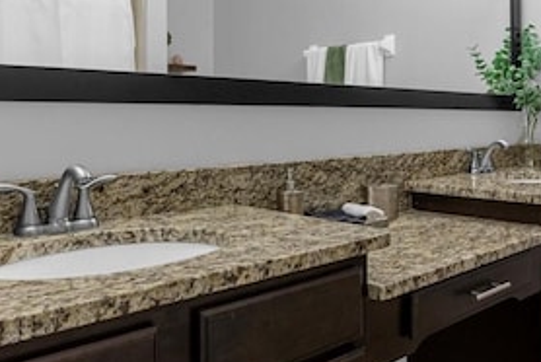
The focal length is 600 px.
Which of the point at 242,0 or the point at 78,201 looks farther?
the point at 242,0

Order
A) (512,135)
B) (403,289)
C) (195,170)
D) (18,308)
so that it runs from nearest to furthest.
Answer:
(18,308) < (403,289) < (195,170) < (512,135)

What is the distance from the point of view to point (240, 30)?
5.32ft

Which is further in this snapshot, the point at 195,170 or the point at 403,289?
the point at 195,170

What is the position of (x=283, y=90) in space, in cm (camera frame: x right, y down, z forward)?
(4, -26, 170)

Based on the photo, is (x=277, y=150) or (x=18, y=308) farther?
(x=277, y=150)

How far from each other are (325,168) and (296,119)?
171 mm

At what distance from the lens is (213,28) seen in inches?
61.4

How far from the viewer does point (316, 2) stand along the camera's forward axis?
1801mm

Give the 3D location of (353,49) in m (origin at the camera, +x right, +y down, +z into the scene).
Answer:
(0.27, -0.43, 1.91)

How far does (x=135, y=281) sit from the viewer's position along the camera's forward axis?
885mm

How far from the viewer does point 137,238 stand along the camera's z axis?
1.28m

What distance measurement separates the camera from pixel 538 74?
8.29ft

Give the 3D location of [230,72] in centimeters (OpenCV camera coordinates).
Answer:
(-10, -29, 161)

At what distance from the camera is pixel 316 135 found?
1813mm

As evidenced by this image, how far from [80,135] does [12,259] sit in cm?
32

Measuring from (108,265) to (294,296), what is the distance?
423 mm

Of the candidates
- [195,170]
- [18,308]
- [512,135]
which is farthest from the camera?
[512,135]

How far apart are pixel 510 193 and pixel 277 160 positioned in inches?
28.3

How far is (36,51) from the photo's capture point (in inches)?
51.6

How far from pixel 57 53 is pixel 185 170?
1.26 feet

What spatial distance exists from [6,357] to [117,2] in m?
0.87

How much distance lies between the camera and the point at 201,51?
1.55 m
